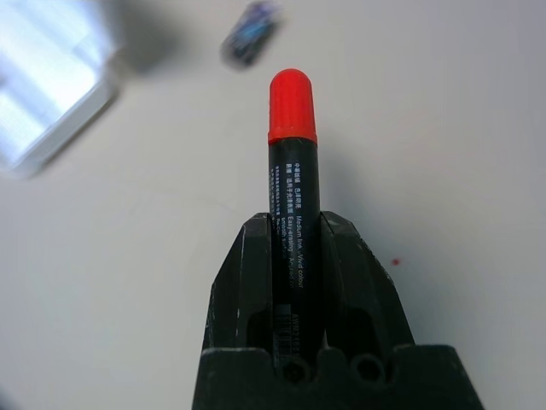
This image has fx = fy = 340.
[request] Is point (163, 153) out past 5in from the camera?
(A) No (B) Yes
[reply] B
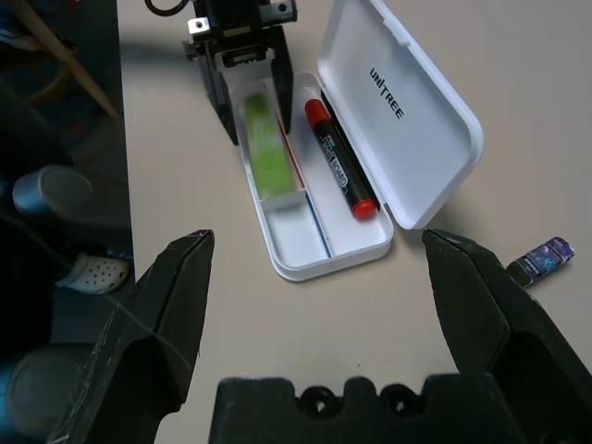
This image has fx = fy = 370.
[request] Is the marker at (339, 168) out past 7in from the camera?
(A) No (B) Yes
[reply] B
